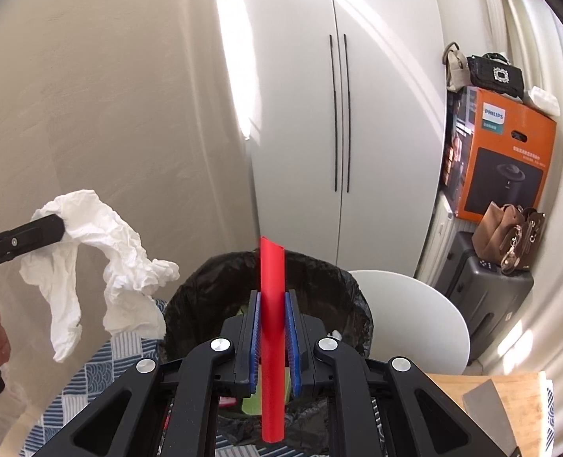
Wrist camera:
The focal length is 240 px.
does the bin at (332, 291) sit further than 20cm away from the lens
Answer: yep
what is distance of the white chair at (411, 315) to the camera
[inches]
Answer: ~16.3in
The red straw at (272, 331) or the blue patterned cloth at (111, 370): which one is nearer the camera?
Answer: the red straw
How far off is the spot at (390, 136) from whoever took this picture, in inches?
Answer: ~38.7in
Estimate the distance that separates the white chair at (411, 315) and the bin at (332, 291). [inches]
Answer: ~9.2in
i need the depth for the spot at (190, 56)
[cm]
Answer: ~72.2cm
